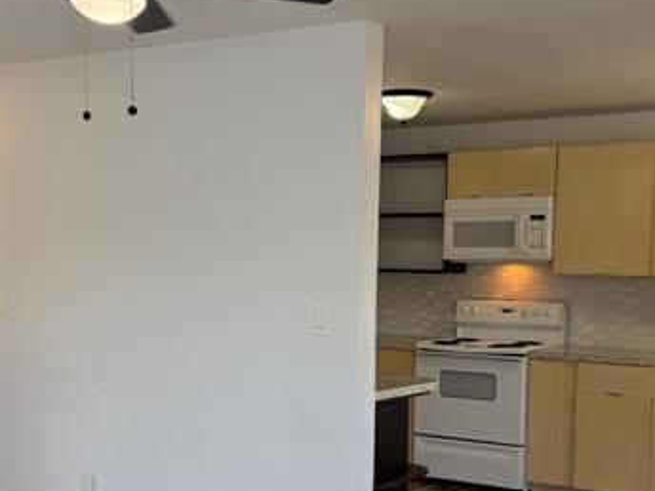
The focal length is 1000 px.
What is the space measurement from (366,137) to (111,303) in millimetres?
1655

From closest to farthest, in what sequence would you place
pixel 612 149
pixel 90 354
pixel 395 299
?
1. pixel 90 354
2. pixel 612 149
3. pixel 395 299

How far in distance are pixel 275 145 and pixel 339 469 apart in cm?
147

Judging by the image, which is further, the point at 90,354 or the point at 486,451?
the point at 486,451

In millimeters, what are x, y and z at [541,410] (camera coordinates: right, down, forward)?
(1402, 1080, 6475)

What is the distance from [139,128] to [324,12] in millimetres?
1309

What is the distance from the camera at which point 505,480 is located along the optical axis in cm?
648

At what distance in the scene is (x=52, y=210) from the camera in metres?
5.33

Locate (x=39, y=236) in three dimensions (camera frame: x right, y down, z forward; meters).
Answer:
(-1.55, -0.04, 5.39)

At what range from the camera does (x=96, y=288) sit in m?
5.14

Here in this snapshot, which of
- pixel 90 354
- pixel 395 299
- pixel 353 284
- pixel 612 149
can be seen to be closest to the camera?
pixel 353 284

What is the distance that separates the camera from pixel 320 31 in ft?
14.5

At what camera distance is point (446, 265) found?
24.3 feet

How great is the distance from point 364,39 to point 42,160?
204 cm

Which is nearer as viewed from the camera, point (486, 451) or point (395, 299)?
point (486, 451)

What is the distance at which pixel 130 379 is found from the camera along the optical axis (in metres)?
4.99

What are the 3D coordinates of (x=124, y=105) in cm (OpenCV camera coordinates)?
(-102, -69, 509)

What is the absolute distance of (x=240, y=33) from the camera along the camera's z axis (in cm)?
461

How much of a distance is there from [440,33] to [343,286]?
46.2 inches

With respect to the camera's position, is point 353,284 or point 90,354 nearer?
point 353,284

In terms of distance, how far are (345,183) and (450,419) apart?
2882 mm

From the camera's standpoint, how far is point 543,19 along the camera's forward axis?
4.16 meters

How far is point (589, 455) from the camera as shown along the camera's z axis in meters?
6.27
